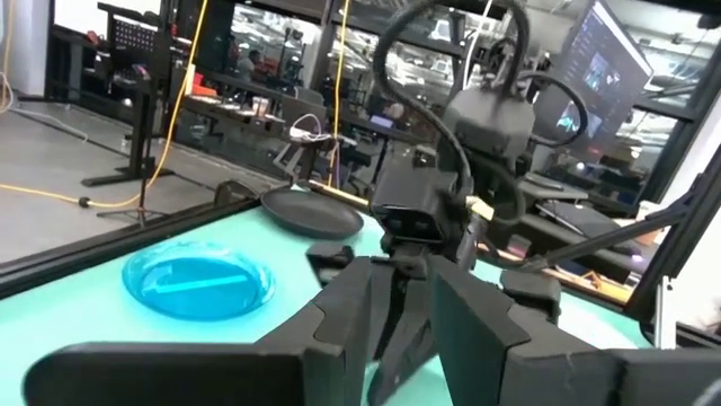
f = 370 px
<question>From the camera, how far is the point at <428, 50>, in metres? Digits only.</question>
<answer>3.35</answer>
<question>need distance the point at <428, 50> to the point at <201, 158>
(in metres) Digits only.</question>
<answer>2.41</answer>
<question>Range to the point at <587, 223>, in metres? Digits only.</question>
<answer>1.08</answer>
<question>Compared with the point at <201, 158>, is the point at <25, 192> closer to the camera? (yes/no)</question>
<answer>yes</answer>
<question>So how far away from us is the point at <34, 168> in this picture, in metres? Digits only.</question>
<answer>2.35</answer>
